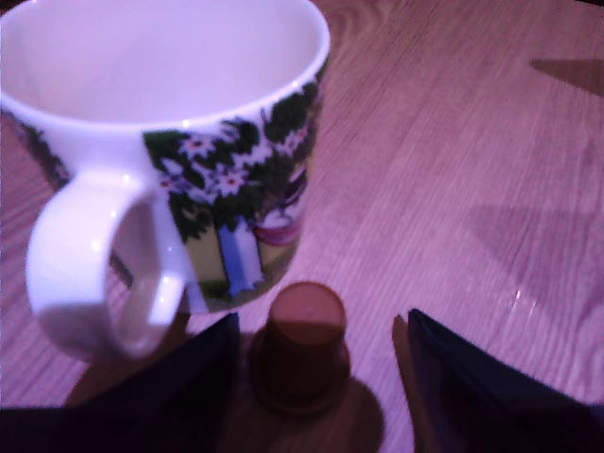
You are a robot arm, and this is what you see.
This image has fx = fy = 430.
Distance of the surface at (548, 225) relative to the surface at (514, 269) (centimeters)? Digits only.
3.0
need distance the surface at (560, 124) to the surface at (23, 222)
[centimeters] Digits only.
24.7
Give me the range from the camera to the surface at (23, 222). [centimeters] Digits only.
16.4
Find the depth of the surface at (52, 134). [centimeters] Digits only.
8.0
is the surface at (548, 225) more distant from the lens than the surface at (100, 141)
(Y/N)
Y
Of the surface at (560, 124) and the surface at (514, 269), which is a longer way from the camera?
surface at (560, 124)
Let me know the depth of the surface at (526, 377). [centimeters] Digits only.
8.8
